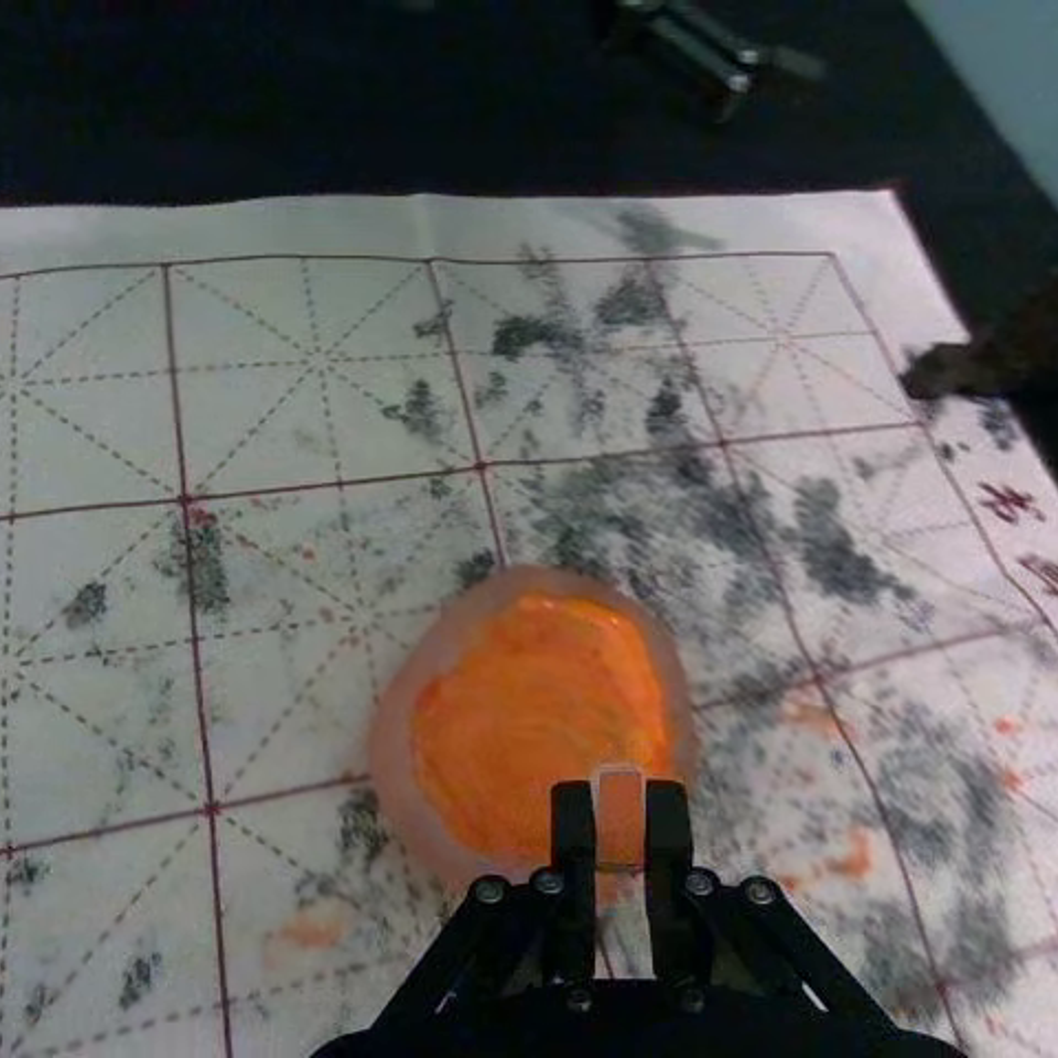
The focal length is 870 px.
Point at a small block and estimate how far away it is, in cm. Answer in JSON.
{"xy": [620, 814], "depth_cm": 15.1}
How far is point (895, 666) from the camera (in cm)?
30.7
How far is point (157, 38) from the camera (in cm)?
37.8
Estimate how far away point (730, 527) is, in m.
0.32
